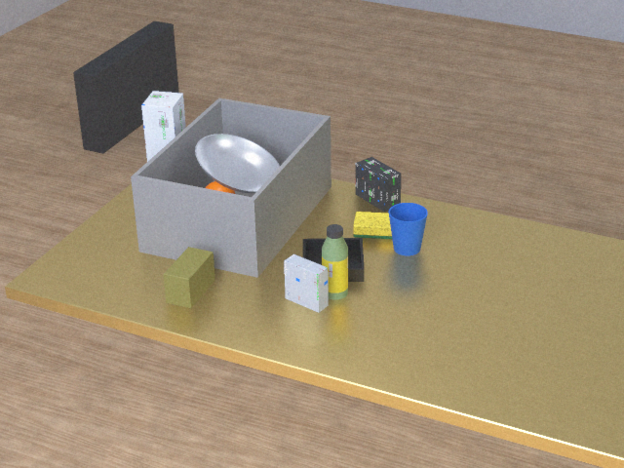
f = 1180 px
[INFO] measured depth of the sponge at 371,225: 2.37 meters
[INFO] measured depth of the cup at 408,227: 2.28 meters
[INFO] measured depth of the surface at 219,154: 2.44 meters
